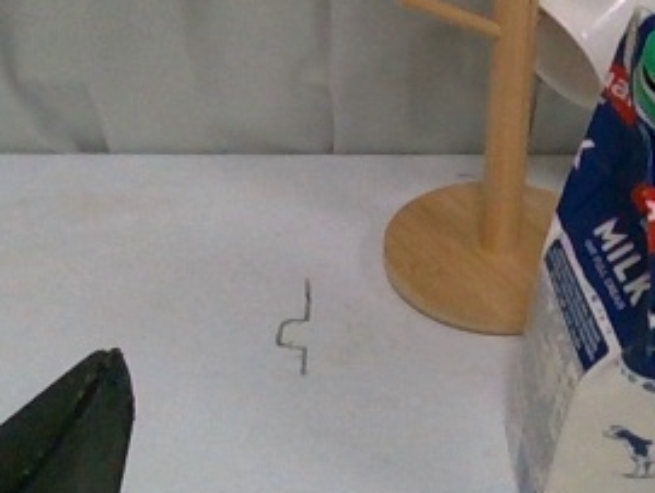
Find the distance between the milk at 632,310 and the spot at 274,257. I need it in millimeters.
273
For this image, determine the depth of the milk at 632,310. I need it in millimeters.
308
From the camera, how far is the spot at 274,257, in millimeters?
549
